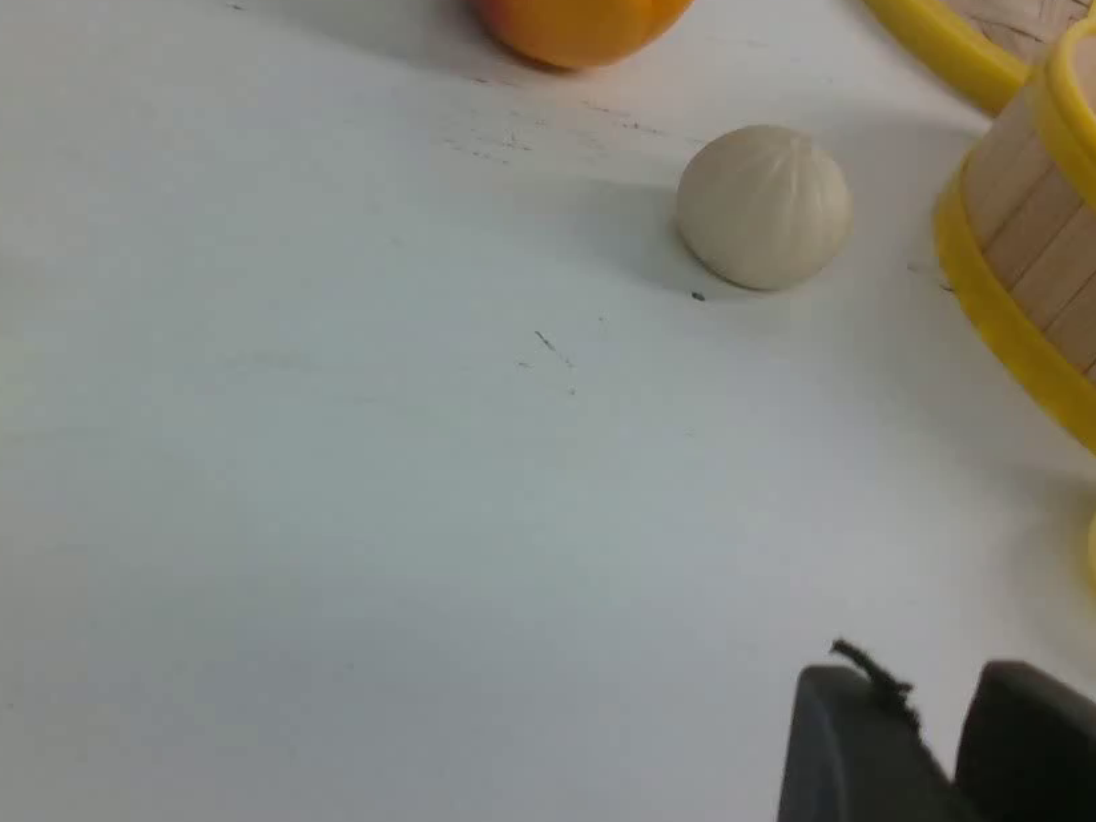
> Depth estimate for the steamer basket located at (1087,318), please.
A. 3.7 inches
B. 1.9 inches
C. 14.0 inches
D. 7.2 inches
C
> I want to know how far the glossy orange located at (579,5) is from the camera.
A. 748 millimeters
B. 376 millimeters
B
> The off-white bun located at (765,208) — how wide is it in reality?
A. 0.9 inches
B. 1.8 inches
B
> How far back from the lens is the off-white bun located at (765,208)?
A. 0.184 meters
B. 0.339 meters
B
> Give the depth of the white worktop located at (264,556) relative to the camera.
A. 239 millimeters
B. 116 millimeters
A
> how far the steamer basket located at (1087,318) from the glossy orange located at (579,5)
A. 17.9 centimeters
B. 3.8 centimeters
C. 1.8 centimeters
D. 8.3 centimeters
A
